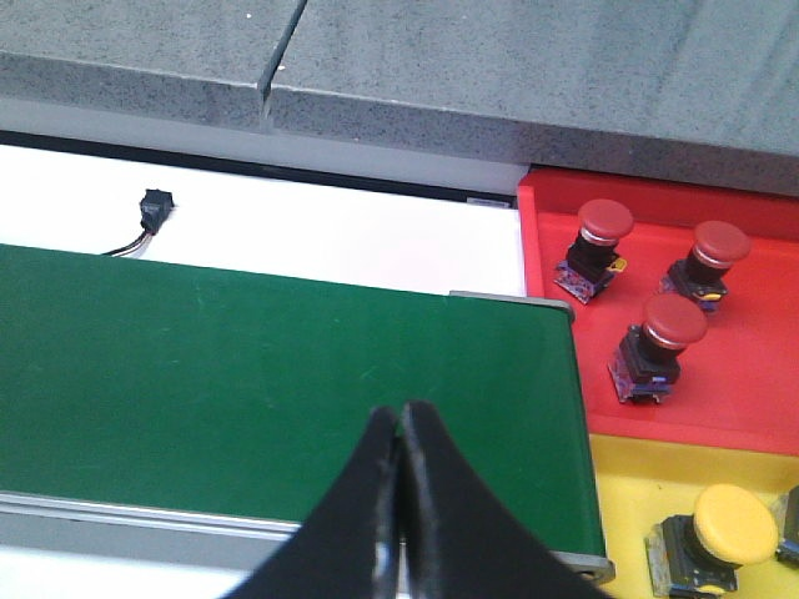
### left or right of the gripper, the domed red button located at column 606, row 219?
Right.

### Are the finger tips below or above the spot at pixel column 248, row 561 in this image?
Above.

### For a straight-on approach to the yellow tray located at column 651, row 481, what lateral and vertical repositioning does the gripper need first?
Right 152 millimeters, down 176 millimeters.

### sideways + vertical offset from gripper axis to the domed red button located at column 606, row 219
Right 140 millimeters, down 36 millimeters.

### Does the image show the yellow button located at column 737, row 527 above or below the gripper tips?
Below.

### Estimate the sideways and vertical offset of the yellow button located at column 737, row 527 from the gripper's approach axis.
Right 155 millimeters, down 136 millimeters.

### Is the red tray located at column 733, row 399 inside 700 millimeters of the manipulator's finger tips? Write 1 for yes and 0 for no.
1

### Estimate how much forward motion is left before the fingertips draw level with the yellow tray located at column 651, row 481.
218 millimeters.

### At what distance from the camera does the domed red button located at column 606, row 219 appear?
427 millimeters.

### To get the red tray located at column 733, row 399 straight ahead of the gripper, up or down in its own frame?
Down.

